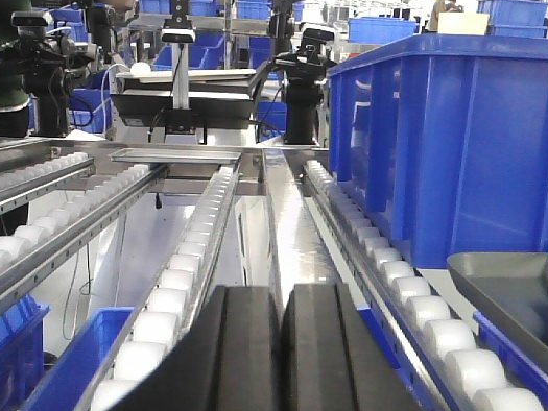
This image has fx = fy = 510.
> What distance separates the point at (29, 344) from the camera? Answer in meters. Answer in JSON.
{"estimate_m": 1.060}
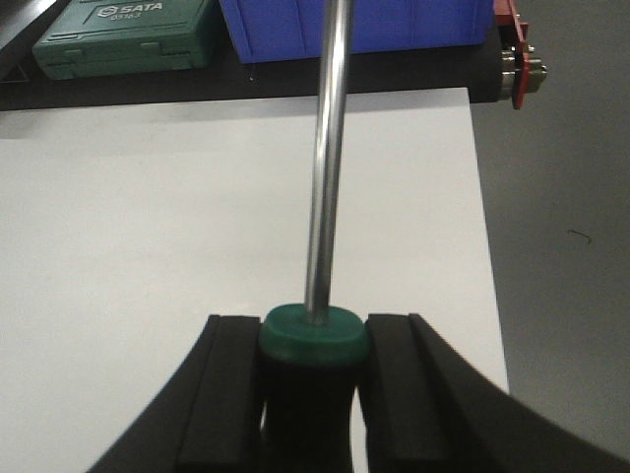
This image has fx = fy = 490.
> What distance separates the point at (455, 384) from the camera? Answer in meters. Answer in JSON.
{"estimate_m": 0.081}
